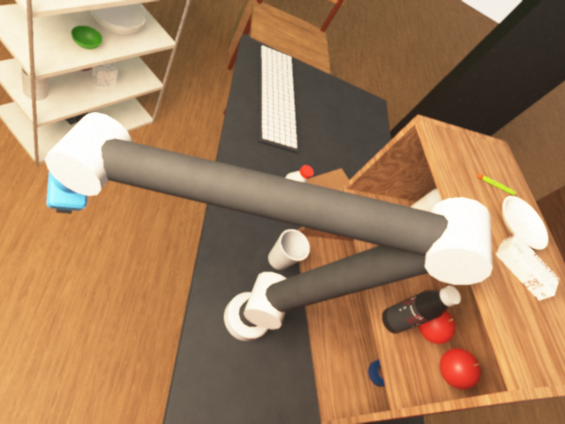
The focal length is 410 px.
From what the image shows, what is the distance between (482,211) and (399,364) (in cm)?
34.8

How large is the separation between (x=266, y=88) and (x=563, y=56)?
1.496 meters

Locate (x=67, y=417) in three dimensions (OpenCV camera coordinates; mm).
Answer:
(-688, 657, 1297)

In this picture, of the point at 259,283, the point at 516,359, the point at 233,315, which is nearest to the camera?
the point at 516,359

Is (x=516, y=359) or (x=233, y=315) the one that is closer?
(x=516, y=359)

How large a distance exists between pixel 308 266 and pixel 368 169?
1.054 ft

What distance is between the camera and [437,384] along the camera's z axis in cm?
74.0

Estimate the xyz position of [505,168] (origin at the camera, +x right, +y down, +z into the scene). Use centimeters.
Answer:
(41.9, -8.2, 76.4)

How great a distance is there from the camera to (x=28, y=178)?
5.277ft

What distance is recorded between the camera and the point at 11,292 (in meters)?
1.394

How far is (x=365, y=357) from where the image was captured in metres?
0.973

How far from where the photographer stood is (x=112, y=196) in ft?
5.671

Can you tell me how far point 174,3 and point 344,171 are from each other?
1.922 m

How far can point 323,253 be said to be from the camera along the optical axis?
3.520ft

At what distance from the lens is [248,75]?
1.308 metres

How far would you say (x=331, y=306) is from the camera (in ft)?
3.285

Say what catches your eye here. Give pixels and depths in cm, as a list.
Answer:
- box (528,267): 59.5 cm
- pencil (496,185): 70.8 cm
- bottle (419,309): 67.8 cm
- cup (291,247): 100.6 cm
